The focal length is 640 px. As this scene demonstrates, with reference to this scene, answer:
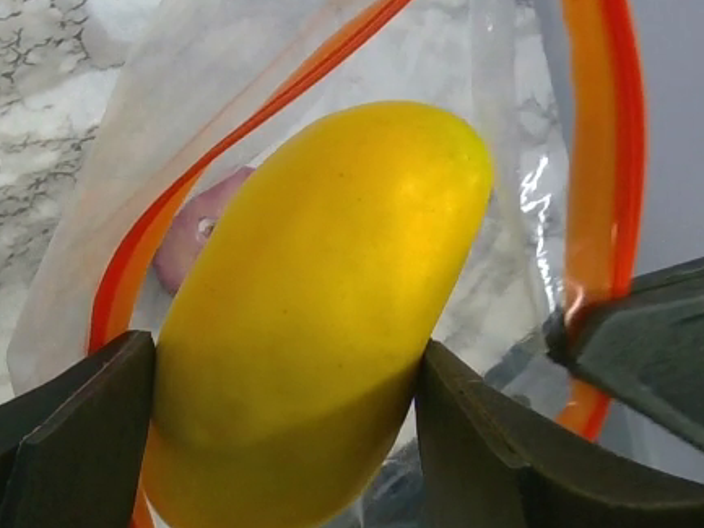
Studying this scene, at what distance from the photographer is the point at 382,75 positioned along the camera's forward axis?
0.457 metres

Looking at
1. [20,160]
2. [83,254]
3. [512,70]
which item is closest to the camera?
[20,160]

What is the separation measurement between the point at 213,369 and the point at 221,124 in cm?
27.0

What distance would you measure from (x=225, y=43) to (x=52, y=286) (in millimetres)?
173

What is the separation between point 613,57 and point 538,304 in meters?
0.512

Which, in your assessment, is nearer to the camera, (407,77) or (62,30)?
(62,30)

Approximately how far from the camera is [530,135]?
58.6cm

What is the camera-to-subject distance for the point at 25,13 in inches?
11.46

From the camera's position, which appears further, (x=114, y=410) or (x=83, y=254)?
(x=83, y=254)

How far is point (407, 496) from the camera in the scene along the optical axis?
46.2 cm

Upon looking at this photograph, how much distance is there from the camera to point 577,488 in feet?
0.209

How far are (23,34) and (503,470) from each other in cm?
30.5

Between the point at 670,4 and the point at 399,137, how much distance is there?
53.1 cm

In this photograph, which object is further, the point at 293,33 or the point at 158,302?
the point at 293,33

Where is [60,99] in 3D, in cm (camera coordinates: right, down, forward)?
(-14.3, -8.0, 30.2)

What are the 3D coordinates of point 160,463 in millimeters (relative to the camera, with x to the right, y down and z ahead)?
(-43, 45, 139)

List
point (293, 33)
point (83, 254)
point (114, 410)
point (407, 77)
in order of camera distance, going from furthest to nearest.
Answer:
1. point (407, 77)
2. point (293, 33)
3. point (83, 254)
4. point (114, 410)

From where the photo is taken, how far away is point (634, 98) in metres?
0.105

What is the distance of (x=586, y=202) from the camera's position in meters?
0.116

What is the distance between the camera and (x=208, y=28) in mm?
363

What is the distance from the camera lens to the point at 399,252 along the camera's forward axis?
0.124 metres

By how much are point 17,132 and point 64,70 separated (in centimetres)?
4.0

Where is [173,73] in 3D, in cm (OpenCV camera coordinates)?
(-9.9, -10.5, 34.7)
